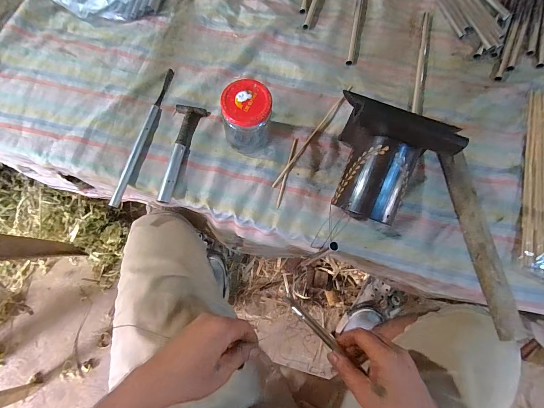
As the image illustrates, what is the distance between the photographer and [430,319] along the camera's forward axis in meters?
0.470

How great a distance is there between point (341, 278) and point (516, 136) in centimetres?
58.6

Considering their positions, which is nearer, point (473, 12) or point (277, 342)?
point (473, 12)

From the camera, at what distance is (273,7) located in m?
0.498

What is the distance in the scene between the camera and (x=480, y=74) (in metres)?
0.476

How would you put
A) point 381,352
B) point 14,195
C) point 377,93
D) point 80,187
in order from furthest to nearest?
point 14,195, point 80,187, point 377,93, point 381,352

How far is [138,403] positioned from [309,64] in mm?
501

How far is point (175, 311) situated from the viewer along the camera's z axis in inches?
15.61

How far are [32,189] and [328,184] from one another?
81.3 centimetres

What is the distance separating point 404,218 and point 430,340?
19.5cm

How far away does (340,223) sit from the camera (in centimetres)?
41.4

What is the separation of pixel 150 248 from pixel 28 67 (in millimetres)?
355

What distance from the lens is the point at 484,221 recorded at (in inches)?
16.51

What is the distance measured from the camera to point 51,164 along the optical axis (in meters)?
0.413

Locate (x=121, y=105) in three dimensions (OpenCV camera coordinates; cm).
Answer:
(-23.6, -15.4, 43.7)

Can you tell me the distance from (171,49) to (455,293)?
59.4cm

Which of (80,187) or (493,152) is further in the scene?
(80,187)

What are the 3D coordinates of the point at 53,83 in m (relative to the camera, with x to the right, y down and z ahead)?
(-0.347, -0.191, 0.439)

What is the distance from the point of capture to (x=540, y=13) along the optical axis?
1.664ft

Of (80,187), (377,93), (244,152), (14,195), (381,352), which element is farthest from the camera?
(14,195)

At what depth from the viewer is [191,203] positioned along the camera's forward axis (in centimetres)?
40.8

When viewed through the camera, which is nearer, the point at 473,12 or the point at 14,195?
the point at 473,12

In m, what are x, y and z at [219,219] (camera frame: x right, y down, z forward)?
(-0.077, 0.022, 0.415)
